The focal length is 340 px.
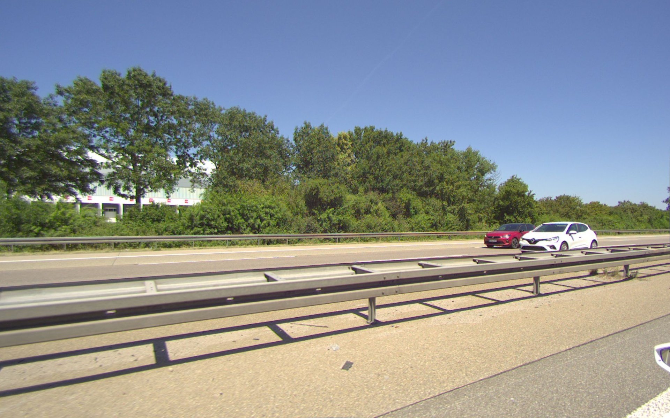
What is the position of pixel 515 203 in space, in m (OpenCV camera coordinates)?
(21.57, -0.88, 41.58)

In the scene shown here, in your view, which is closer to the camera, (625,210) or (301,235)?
(301,235)

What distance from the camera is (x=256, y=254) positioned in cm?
1464

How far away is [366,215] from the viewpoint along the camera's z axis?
3090cm

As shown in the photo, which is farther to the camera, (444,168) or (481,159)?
(481,159)

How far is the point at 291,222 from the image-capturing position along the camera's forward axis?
27.2 meters

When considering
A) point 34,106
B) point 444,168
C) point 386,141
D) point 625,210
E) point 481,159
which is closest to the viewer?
point 34,106

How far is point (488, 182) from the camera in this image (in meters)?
56.2

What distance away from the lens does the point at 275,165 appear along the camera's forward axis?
121 feet

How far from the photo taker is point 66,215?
19472 mm

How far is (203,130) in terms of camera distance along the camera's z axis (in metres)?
35.3

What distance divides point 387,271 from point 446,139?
49.8 metres

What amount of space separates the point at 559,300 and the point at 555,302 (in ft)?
0.60

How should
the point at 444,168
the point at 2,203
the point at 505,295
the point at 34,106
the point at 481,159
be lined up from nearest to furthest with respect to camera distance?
the point at 505,295 < the point at 2,203 < the point at 34,106 < the point at 444,168 < the point at 481,159

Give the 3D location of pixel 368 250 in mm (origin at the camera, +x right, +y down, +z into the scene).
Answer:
(1498, 1813, 16713)

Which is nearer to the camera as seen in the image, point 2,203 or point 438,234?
point 2,203

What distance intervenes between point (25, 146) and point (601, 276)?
3906 cm

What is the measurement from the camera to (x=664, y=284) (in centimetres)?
762

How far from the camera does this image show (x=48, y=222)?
62.4 ft

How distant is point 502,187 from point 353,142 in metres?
19.7

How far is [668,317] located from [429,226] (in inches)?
1159

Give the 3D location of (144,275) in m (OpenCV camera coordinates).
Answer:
(-4.89, 1.55, 8.72)

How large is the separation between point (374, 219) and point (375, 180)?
4.85 m
